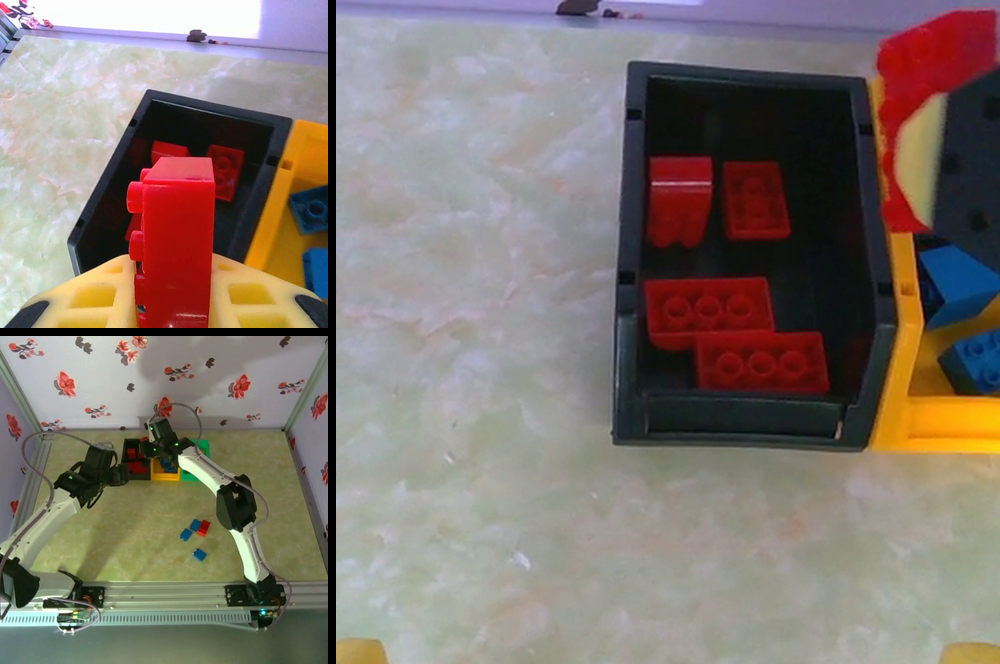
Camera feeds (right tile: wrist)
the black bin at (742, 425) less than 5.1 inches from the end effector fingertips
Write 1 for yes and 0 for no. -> 0
